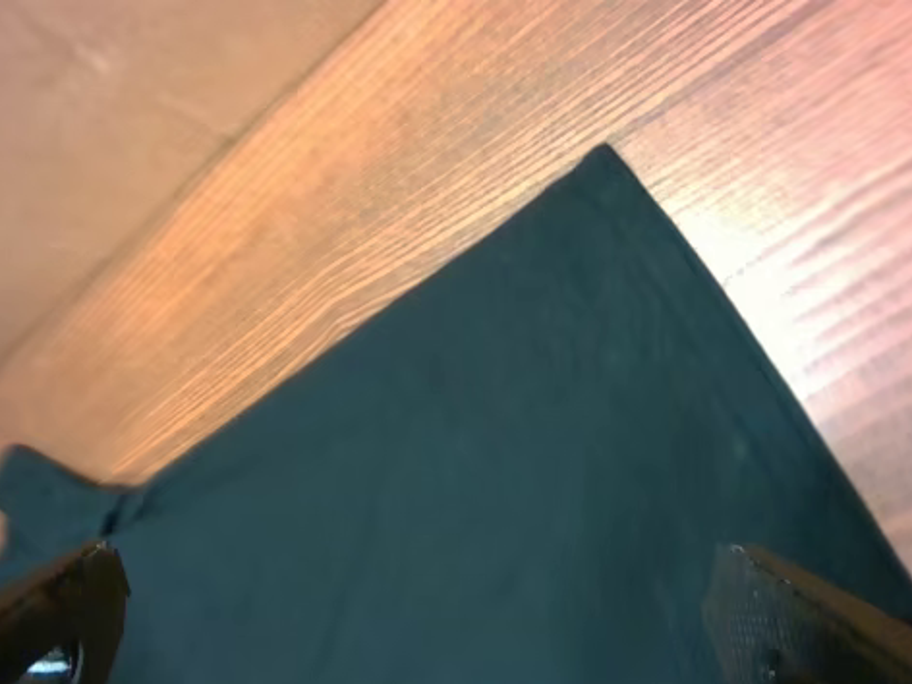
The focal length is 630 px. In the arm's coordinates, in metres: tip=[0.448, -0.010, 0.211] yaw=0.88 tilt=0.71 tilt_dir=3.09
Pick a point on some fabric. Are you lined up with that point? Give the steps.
Fabric: at (441, 530)
Where the gripper would land if lowered vertically: (634, 476)
Offset right in the image ~ -0.100 m
Offset up in the image ~ -0.033 m
Image right, in the arm's axes = (cos(yaw), sin(yaw)) = (cos(0.88), sin(0.88)) = (0.637, 0.771)
Image up, in the arm's axes = (-sin(yaw), cos(yaw)) = (-0.771, 0.637)
Move = offset right * image right + offset up * image up = -0.100 * (0.637, 0.771) + (-0.033) * (-0.771, 0.637) = (-0.038, -0.098) m
Goal = tip + move = (0.448, -0.010) + (-0.038, -0.098) = (0.410, -0.108) m
Distance to move = sqrt((-0.038)**2 + (-0.098)**2) = 0.105 m
Lined up (within 0.02 m)? 0.105 >= 0.02, so no
